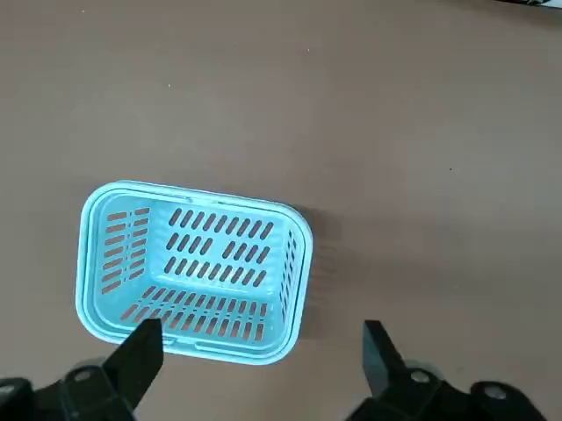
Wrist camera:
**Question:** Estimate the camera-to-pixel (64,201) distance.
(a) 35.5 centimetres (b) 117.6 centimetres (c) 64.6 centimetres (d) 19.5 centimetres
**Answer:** (c)

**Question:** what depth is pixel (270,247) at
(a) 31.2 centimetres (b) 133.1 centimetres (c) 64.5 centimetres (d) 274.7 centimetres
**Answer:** (c)

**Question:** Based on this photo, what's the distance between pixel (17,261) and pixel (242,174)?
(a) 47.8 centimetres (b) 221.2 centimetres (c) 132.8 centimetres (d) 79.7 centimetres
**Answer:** (a)

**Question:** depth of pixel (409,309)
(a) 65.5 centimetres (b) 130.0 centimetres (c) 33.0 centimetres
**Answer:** (a)

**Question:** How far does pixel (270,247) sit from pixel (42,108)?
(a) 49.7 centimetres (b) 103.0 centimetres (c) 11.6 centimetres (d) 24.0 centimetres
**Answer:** (a)

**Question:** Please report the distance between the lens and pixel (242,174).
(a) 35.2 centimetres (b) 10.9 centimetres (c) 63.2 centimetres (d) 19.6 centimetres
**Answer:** (c)

